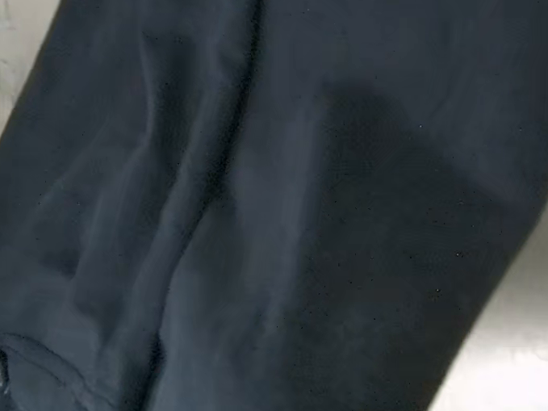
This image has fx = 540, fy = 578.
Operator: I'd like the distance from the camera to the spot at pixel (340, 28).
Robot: 16.6 centimetres
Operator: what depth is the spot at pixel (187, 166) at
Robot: 19.6 centimetres
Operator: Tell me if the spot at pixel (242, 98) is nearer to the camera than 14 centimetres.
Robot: no
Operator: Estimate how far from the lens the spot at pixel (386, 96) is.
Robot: 15.6 centimetres
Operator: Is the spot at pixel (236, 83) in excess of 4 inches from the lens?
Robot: yes
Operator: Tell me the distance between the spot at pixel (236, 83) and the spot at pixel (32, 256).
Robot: 10.9 centimetres
